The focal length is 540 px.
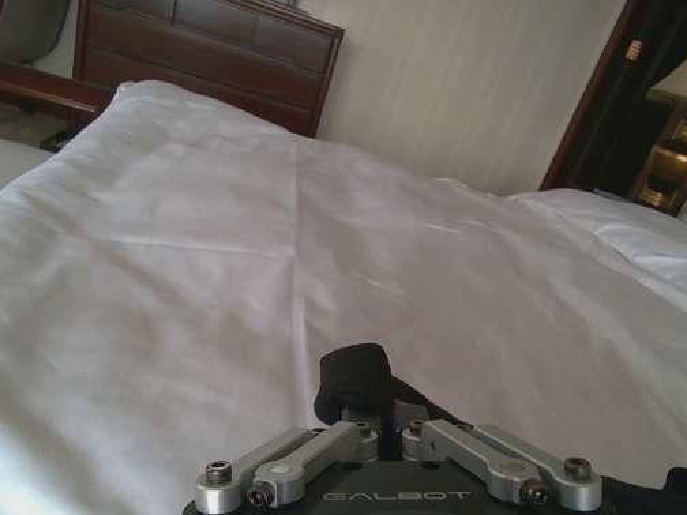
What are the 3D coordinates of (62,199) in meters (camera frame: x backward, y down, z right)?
(-0.553, -0.058, -0.286)

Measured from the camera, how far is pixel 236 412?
12.18 inches

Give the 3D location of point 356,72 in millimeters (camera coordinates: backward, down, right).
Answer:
(-3141, -1051, 76)

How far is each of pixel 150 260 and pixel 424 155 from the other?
304.6 centimetres

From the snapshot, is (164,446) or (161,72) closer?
(164,446)

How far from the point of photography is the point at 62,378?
0.30m

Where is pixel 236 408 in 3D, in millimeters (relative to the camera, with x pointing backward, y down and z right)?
(-312, 89, -63)

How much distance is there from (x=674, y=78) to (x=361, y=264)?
2.07 metres

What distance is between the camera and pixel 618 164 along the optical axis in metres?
3.31

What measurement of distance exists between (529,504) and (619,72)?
11.840 feet

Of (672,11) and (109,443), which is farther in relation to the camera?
(672,11)

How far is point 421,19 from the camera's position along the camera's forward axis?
10.072 feet

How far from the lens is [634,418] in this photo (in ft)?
1.53

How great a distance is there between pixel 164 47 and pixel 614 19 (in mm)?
2530

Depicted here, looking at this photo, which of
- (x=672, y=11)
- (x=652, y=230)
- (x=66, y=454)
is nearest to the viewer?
(x=66, y=454)

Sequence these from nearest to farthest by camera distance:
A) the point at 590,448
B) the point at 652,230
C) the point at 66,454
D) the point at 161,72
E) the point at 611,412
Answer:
the point at 66,454 < the point at 590,448 < the point at 611,412 < the point at 652,230 < the point at 161,72

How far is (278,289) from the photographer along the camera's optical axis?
47.5 cm

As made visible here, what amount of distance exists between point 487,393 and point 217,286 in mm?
242

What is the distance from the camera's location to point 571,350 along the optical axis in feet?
1.85

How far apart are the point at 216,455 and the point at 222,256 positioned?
26.2cm

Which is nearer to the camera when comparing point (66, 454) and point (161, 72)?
point (66, 454)

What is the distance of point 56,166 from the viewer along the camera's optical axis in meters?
0.64

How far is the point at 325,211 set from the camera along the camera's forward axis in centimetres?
72.1
